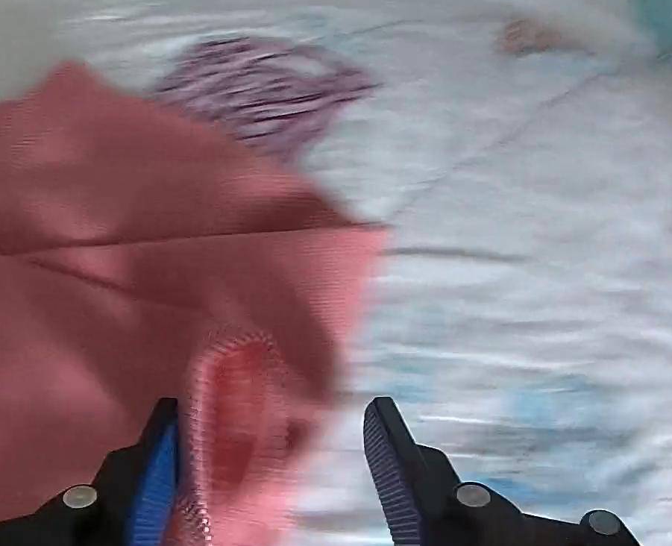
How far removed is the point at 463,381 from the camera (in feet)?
0.52

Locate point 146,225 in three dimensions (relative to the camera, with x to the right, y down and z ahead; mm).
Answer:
(-61, -16, 140)

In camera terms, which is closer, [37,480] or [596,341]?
[37,480]

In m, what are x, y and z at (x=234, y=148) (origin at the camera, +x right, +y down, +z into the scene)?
(-0.036, -0.046, 0.160)

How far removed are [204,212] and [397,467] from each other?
0.326ft

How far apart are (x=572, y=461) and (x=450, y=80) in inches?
7.33

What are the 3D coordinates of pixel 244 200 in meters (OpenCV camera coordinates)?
(-0.030, -0.024, 0.150)

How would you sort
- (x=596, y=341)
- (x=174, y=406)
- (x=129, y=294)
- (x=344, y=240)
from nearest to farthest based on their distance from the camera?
1. (x=174, y=406)
2. (x=129, y=294)
3. (x=344, y=240)
4. (x=596, y=341)

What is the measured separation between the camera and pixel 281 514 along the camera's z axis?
0.400 ft

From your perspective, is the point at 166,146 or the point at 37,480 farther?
the point at 166,146

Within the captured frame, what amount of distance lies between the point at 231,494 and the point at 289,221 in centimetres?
8.8

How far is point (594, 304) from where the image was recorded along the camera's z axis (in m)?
0.18

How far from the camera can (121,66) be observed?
186 millimetres

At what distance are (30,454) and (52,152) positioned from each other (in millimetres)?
109

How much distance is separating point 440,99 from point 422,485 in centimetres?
18.1

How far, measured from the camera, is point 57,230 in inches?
5.29

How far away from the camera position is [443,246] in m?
0.17

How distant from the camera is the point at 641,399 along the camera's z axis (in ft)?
0.58

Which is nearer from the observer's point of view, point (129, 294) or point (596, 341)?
point (129, 294)

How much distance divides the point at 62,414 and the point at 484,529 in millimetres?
119

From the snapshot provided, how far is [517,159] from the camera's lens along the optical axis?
0.20 meters

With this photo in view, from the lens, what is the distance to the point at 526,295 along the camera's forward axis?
0.579 ft

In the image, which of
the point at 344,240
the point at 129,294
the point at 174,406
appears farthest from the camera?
the point at 344,240
